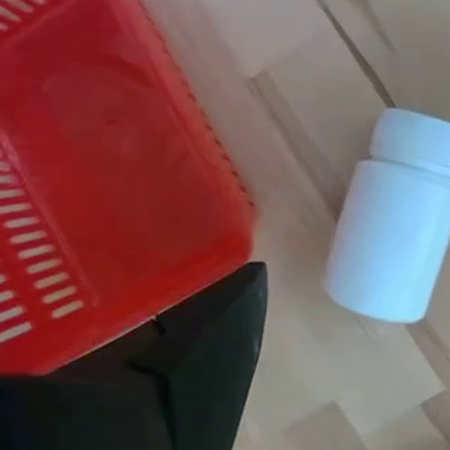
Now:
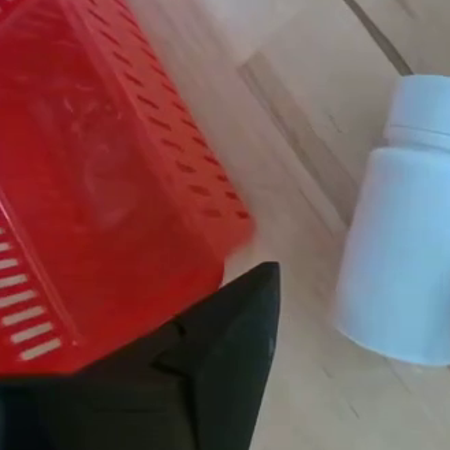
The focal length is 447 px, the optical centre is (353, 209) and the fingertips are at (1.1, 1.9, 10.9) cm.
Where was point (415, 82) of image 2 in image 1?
[395, 115]
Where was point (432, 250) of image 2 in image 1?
[403, 241]
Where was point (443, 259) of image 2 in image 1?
[411, 247]
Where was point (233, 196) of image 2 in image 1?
[243, 189]
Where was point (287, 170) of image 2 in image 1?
[286, 168]
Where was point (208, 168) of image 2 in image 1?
[226, 166]
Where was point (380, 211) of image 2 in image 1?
[367, 209]
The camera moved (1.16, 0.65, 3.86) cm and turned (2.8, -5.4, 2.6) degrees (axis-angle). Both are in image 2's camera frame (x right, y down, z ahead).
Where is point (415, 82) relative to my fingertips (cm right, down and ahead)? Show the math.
Same point in image 1: (395, 115)
Lens distortion: small
With the camera's turn undone = (395, 115) rotated by (-2.8, 5.4, -2.6) degrees = (434, 134)
Disparity in y = 134 − 82 = 52 px
Pixels from centre = 134 − 209 = -75 px
Depth = (focal length × move down − pixels from centre × move ahead) ÷ disparity = (447 × 0.65 − (-75) × 3.86) ÷ 52 = (290.55 − (-289.5)) ÷ 52 = 580.05 ÷ 52 = 11.2 cm
Right of the camera = (x − centre x) × depth ÷ focal length = (415 − 353) × 11.2 ÷ 447 = 1.6 cm
Down from the camera = (y − centre y) × depth ÷ focal length = (82 − 209) × 11.2 ÷ 447 = -3.2 cm
From the fingertips = (right, down, depth) − fingertips = (1.6, -3.2, 11.2) − (1.1, 1.9, 10.9) = (0.5, -5.1, 0.3) cm
If I closed now, would that point be between the fingertips? no
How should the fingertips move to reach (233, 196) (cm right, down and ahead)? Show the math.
Same point in image 1: (243, 189)
Lens distortion: small
With the camera's turn undone = (243, 189) rotated by (-2.8, 5.4, -2.6) degrees = (287, 215)
Disparity in x = 287 − 233 = 54 px
Pixels from centre = 287 − 353 = -66 px
Depth = (focal length × move right − pixels from centre × move ahead) ÷ disparity = (447 × 1.16 − (-66) × 3.86) ÷ 54 = (518.52 − (-254.76)) ÷ 54 = 773.28 ÷ 54 = 14.3 cm
Right of the camera = (x − centre x) × depth ÷ focal length = (233 − 353) × 14.3 ÷ 447 = -3.8 cm
Down from the camera = (y − centre y) × depth ÷ focal length = (196 − 209) × 14.3 ÷ 447 = -0.4 cm
From the fingertips = (right, down, depth) − fingertips = (-3.8, -0.4, 14.3) − (1.1, 1.9, 10.9) = (-4.9, -2.3, 3.4) cm
If I closed now, would that point be between the fingertips? no
